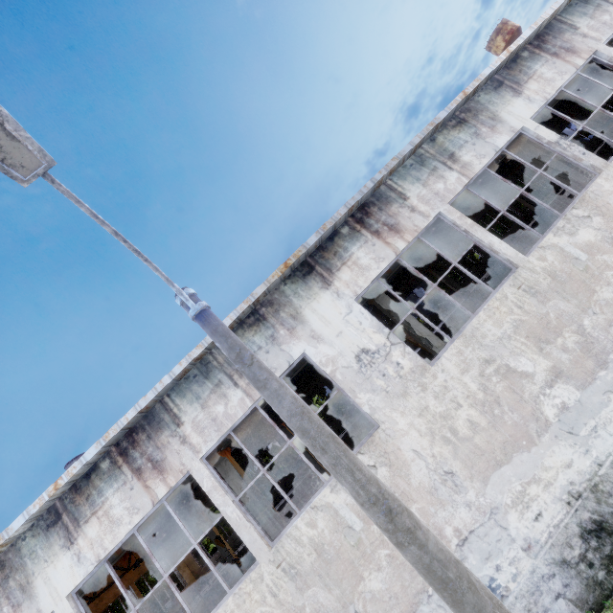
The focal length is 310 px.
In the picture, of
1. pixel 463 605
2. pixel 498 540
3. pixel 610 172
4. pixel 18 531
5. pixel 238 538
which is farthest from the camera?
pixel 238 538

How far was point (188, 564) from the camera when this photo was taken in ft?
74.8

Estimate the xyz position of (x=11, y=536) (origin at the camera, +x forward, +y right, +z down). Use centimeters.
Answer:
(721, -695, 542)

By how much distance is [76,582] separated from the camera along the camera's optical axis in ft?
23.4

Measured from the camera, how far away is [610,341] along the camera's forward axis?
299 inches

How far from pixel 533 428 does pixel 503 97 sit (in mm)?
10150

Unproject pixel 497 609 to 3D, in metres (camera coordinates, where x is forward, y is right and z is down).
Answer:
(2.80, 1.74, 2.77)

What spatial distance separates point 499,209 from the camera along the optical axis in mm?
9039

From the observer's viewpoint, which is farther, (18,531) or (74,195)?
(18,531)

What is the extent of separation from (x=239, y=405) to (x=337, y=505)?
10.8 ft

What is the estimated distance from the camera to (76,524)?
748 centimetres

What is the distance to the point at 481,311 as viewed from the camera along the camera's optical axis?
808 cm

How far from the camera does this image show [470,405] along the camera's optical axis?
24.5 feet

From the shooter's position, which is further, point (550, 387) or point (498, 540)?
point (550, 387)

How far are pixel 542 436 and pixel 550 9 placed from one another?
45.0ft

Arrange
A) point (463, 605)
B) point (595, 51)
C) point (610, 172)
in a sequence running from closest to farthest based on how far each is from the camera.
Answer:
1. point (463, 605)
2. point (610, 172)
3. point (595, 51)

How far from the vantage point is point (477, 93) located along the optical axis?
10133mm

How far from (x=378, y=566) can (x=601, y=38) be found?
1729cm

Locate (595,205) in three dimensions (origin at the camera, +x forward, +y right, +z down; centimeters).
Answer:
(864, 814, -285)

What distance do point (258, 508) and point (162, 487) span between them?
3617 mm

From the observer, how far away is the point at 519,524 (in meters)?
6.69

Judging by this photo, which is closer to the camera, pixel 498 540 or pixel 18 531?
pixel 498 540

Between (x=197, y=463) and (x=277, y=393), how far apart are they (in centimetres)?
557
